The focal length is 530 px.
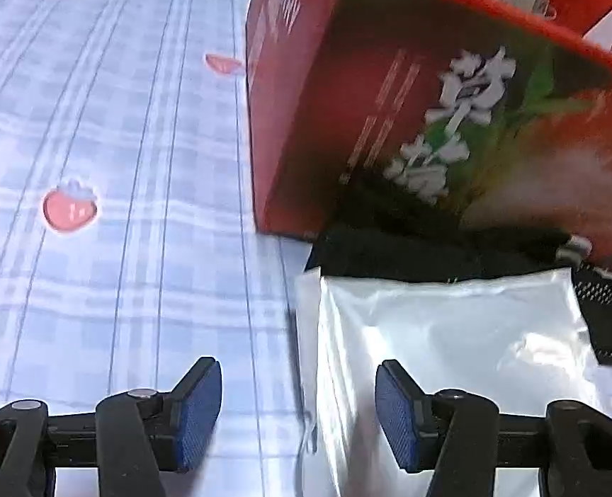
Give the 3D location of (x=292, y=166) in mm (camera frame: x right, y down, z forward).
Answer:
(-5, -32, 207)

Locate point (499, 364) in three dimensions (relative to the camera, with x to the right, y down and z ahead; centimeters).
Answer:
(7.9, 4.7, 20.2)

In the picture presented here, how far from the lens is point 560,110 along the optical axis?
193 millimetres

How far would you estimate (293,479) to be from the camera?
0.538 feet

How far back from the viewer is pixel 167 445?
9.2 cm

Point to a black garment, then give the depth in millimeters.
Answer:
[420,255], 213 millimeters

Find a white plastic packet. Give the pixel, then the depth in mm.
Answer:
[448, 340], 200 mm

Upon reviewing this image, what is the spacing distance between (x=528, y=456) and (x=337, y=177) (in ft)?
0.468

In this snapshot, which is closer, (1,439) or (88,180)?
(1,439)

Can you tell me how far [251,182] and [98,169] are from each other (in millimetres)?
75

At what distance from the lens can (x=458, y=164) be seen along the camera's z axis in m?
0.212

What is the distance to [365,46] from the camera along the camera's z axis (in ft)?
0.555

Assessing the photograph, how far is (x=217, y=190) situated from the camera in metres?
0.246

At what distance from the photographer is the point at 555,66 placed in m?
0.178

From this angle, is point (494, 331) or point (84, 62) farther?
point (84, 62)

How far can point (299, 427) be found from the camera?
0.178m

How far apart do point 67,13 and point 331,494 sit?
348mm

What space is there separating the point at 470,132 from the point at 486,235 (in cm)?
6.3

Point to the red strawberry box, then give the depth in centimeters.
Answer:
[505, 134], 20.2 centimeters

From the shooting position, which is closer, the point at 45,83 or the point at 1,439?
the point at 1,439
